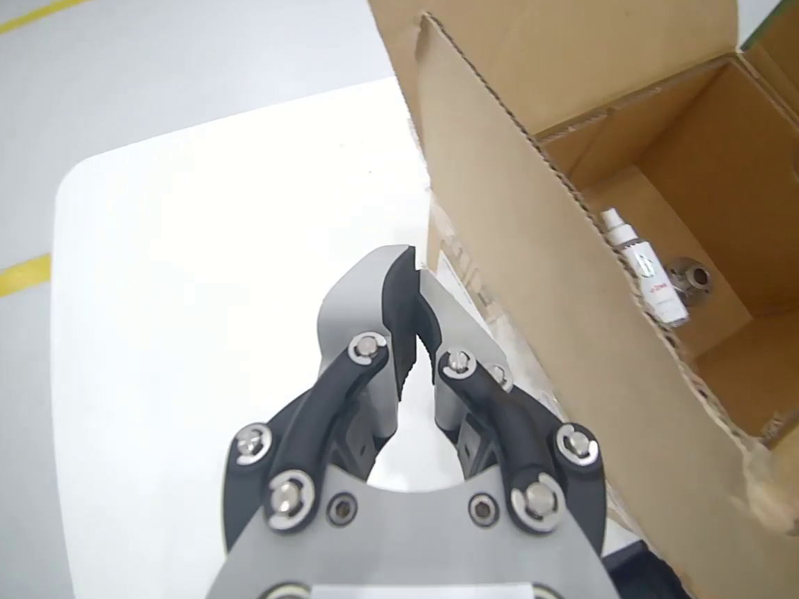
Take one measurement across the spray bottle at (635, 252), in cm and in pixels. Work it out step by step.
True size ≈ 13.8 cm
Opposite edges: (612, 208), (675, 325)
Size in pixels = √((675 − 612)² + (325 − 208)²) = 133 px
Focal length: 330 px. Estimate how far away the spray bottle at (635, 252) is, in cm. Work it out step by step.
Depth = focal length × true size / size in pixels = 330 × 13.8 / 133 = 34.2 cm
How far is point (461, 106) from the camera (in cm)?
11.6
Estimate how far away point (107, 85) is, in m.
1.216
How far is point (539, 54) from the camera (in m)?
0.215
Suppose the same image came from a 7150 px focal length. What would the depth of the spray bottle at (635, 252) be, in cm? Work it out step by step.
Depth = focal length × true size / size in pixels = 7150 × 13.8 / 133 = 741.9 cm
